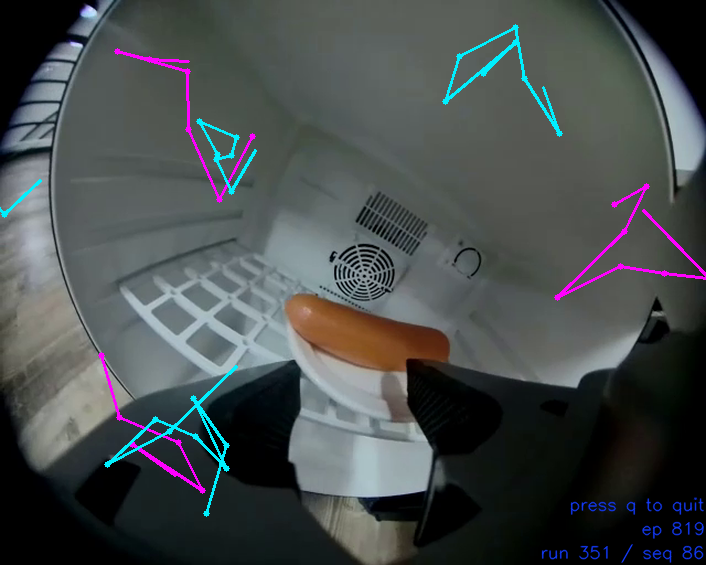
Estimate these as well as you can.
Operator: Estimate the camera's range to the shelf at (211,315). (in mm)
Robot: Somewhere near 99mm.
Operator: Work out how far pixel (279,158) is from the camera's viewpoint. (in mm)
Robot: 169mm from the camera.
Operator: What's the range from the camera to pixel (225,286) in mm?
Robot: The depth is 131mm.
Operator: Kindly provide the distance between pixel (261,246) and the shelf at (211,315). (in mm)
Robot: Looks like 139mm.
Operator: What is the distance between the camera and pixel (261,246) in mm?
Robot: Maybe 214mm.
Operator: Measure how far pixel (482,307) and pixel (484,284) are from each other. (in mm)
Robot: 38mm
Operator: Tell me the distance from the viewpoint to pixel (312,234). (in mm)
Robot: Roughly 208mm from the viewpoint.
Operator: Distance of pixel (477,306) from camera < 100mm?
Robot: No
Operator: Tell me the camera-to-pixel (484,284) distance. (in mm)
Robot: I'd estimate 217mm.
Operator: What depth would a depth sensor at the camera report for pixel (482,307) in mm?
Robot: Approximately 206mm.
